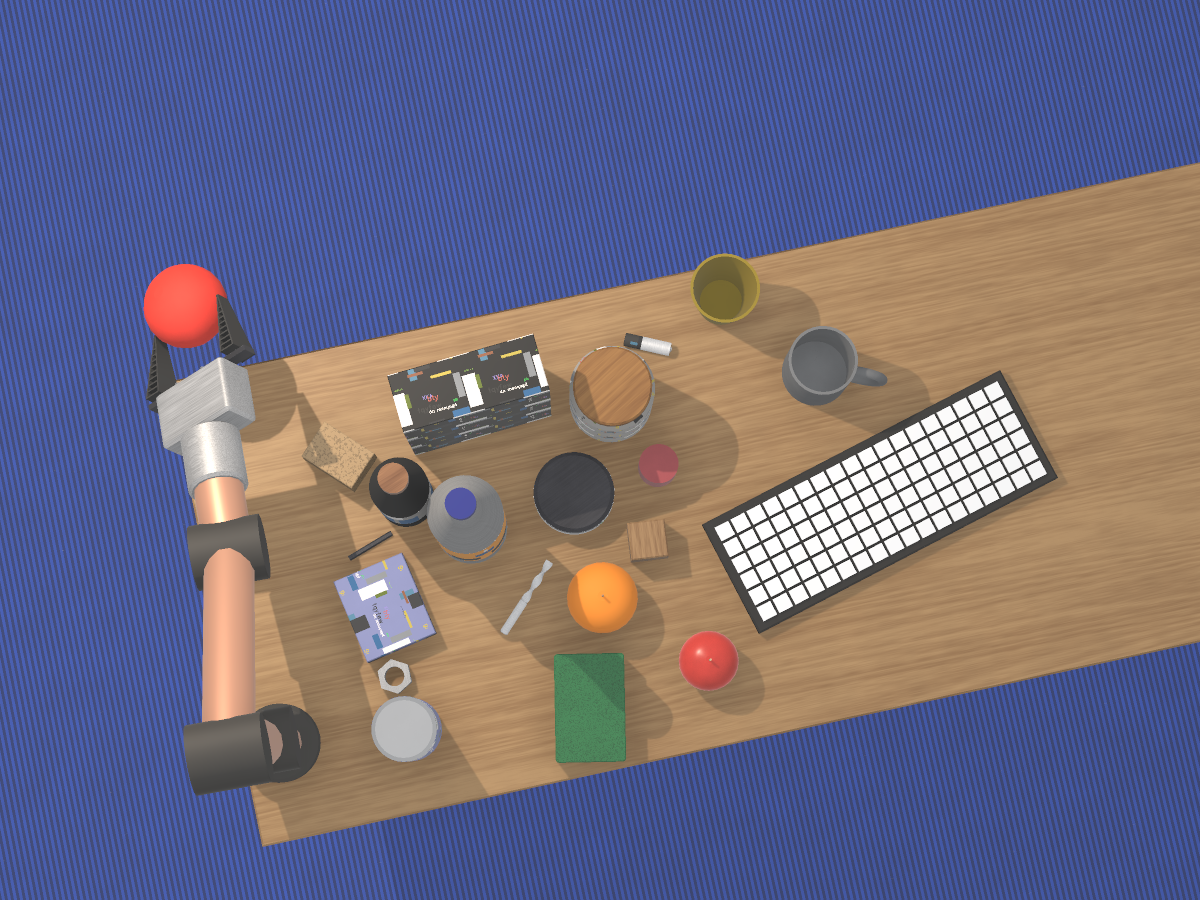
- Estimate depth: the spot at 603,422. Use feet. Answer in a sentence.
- I'd estimate 9.3 ft.
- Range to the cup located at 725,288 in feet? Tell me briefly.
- Estimated at 9.7 ft.
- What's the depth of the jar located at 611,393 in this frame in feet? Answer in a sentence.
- That's 9.3 ft.
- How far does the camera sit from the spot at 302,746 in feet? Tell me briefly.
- 9.4 ft from the camera.
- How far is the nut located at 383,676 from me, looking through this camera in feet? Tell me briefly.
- About 9.5 ft from the camera.
